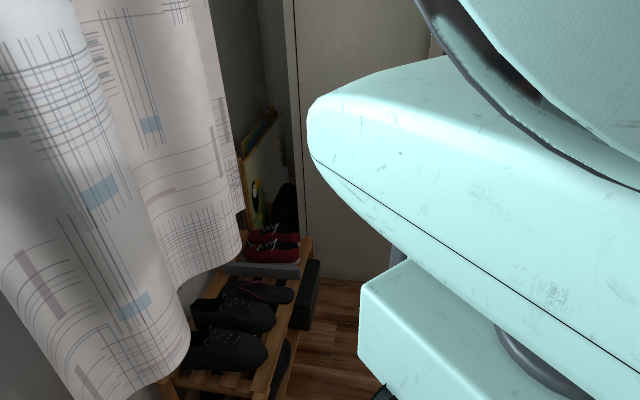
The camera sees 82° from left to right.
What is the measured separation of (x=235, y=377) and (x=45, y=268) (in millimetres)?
576

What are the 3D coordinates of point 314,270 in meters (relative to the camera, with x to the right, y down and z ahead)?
(-0.020, 0.262, 1.369)

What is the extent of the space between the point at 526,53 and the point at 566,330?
0.11 meters

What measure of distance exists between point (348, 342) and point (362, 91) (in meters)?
1.33

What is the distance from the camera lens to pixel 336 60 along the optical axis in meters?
1.13

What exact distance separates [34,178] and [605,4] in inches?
25.09

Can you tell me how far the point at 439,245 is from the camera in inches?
7.19

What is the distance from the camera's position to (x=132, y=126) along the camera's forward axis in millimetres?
790

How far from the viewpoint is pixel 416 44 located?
106.6 centimetres

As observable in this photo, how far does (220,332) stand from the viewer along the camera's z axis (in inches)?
38.74

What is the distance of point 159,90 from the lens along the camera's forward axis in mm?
791

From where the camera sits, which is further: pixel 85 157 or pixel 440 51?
pixel 440 51

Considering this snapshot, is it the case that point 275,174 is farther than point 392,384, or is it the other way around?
point 275,174

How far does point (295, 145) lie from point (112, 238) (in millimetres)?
792

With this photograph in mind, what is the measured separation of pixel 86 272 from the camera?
61.7 centimetres

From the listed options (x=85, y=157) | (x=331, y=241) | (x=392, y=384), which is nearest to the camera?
(x=392, y=384)

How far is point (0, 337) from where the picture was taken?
0.60 metres

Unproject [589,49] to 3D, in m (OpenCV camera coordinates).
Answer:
(0.054, -0.030, 0.074)

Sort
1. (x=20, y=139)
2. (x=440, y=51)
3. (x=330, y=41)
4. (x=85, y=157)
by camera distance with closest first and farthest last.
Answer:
(x=20, y=139), (x=85, y=157), (x=440, y=51), (x=330, y=41)

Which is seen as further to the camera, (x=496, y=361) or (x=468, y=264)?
(x=496, y=361)

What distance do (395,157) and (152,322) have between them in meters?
0.72

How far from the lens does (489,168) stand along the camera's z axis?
0.474ft

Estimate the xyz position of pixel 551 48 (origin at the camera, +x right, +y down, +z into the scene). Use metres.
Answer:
(0.048, -0.031, 0.076)
